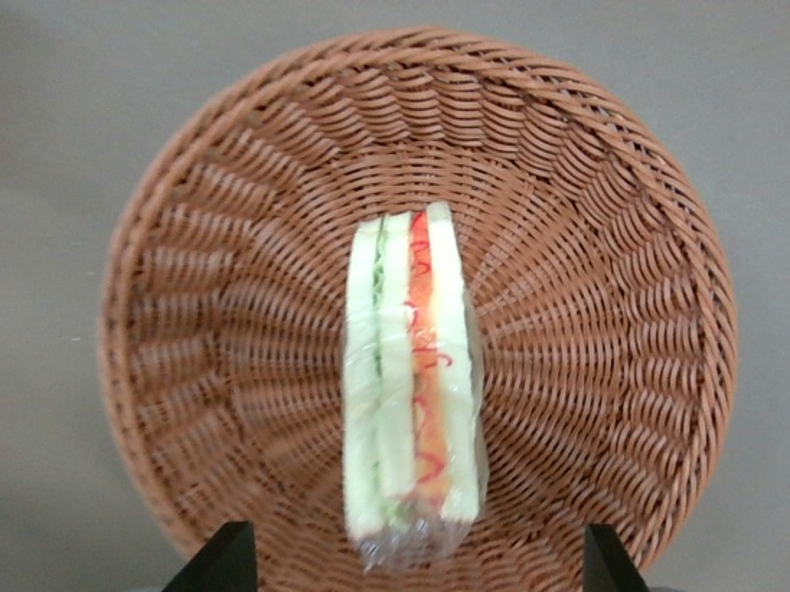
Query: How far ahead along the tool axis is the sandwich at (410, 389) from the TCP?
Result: About 5.0 centimeters
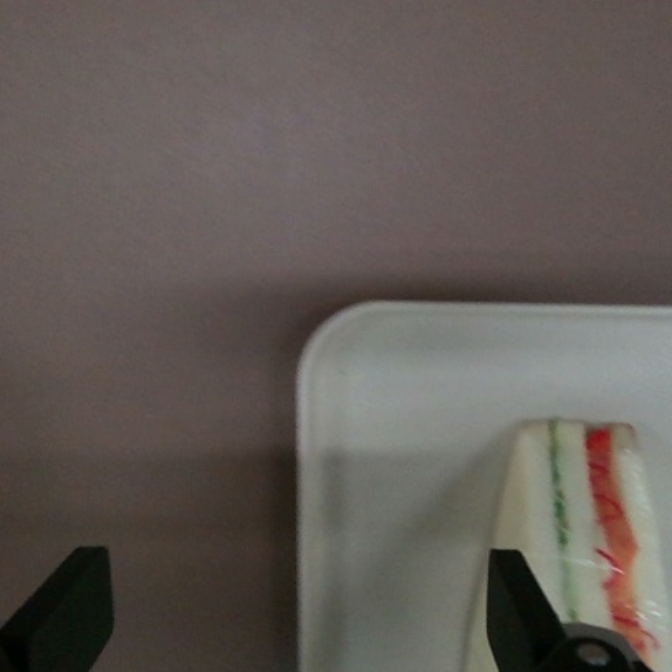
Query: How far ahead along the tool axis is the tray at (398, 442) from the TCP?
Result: About 11.5 centimeters
